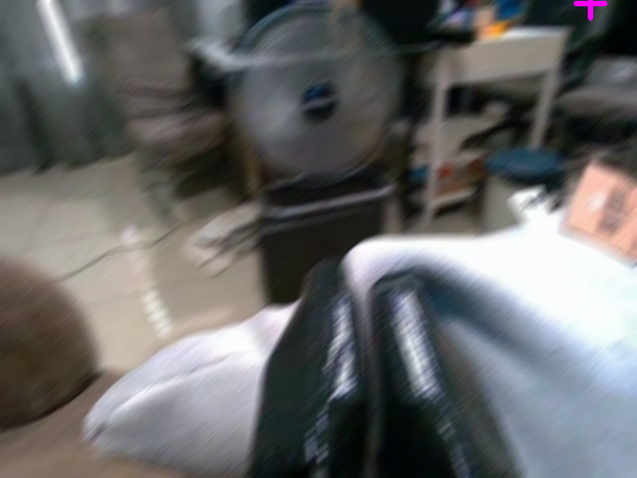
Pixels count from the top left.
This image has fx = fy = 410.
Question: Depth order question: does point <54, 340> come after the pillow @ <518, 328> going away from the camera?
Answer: Yes.

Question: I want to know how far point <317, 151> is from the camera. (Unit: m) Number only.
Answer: 1.08

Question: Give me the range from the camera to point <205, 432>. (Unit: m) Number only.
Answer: 0.09

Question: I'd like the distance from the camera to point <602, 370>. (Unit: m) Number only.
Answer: 0.09

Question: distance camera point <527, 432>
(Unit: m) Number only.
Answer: 0.08

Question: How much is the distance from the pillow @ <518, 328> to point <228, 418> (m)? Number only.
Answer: 0.07

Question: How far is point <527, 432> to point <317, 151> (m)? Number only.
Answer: 1.03

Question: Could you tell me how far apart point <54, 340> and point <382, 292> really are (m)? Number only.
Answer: 0.63

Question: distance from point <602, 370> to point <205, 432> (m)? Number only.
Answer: 0.09

